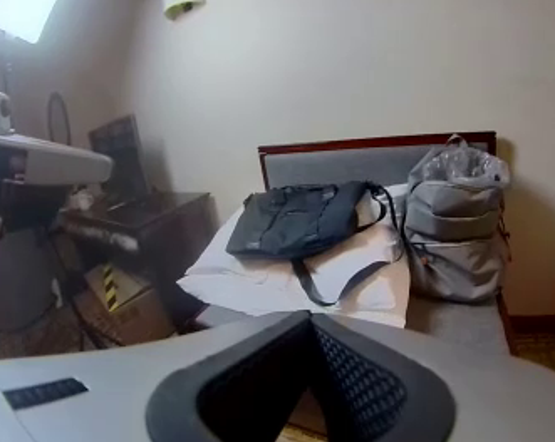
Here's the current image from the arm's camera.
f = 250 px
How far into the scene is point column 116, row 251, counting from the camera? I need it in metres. Around 1.27 metres.
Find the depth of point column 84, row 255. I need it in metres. Estimated at 1.65 metres.
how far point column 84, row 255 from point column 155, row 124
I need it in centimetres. 109 centimetres or so.
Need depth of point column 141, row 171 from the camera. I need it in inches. Depth: 49 inches.
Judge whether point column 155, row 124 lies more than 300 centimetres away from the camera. No.
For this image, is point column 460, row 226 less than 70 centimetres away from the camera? Yes.
